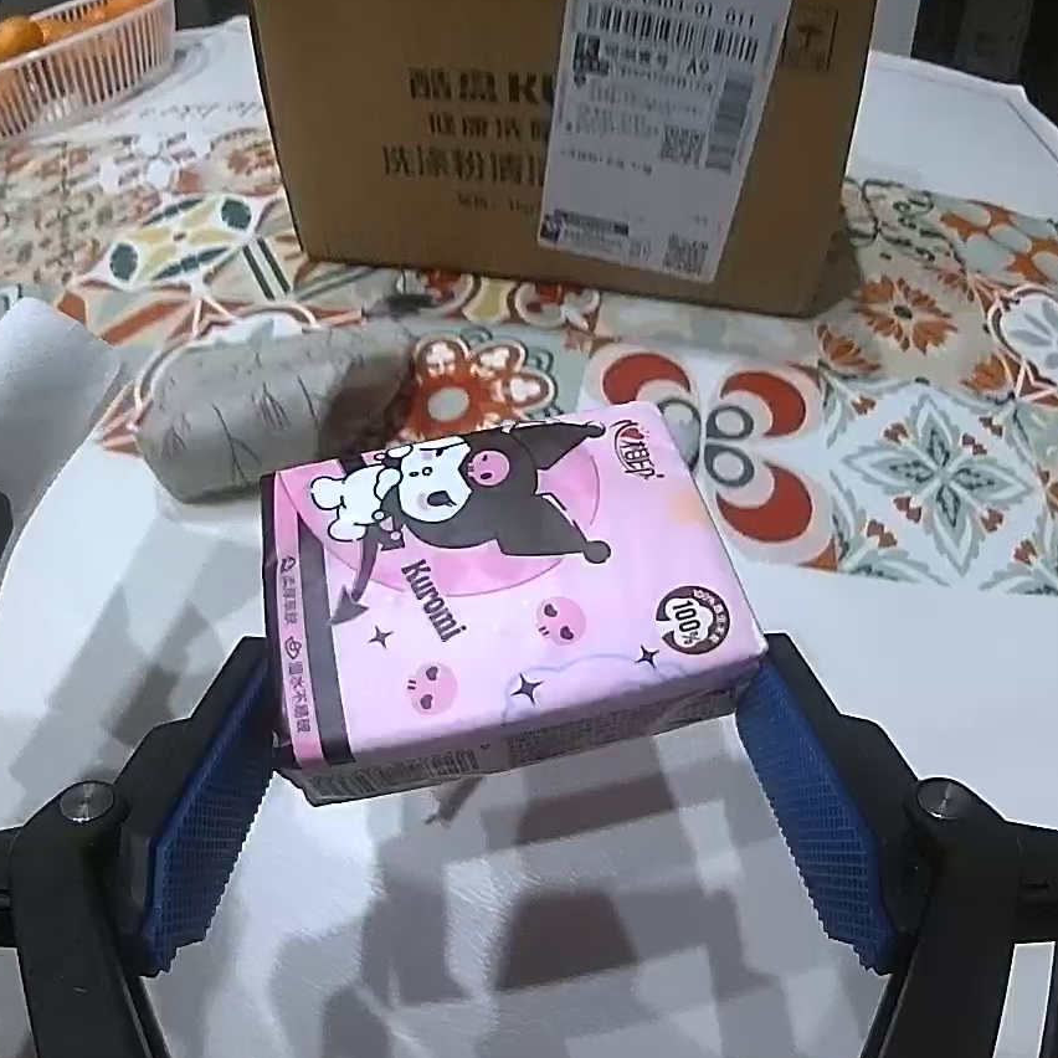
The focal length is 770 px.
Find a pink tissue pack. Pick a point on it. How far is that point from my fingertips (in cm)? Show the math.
Where the fingertips would meet: pixel (517, 652), depth ≈ 12.9 cm
Pink tissue pack: pixel (501, 590), depth ≈ 10.6 cm
Forward = object depth - fingertip depth = 10.6 - 12.9 = -2.3 cm
Right of the fingertips ≈ -0.3 cm
Down from the fingertips ≈ -1.6 cm
Distance = sqrt(forward^2 + right^2 + down^2) = sqrt((-2.3)^2 + (-0.3)^2 + (-1.6)^2) = 2.8 cm
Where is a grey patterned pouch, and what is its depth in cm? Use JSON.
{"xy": [265, 417], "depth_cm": 22.8}
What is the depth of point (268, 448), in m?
0.231
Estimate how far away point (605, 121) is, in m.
0.259
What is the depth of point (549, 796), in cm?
17.8
